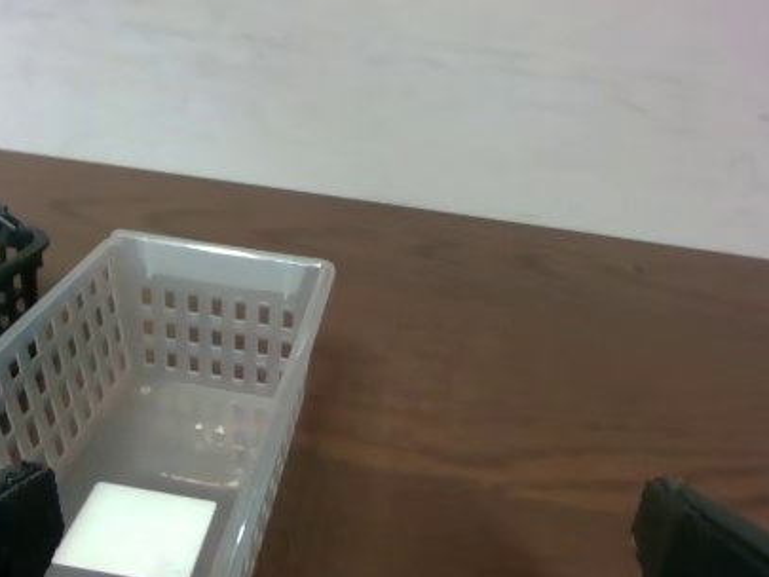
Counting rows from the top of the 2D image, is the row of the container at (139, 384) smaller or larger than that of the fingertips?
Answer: The row number is smaller for the container at (139, 384).
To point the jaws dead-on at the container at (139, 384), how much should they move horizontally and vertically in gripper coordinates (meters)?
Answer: Move 0.117 meters left and 0.122 meters down.
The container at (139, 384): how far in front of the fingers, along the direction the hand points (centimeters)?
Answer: The container at (139, 384): 22.5 centimeters.
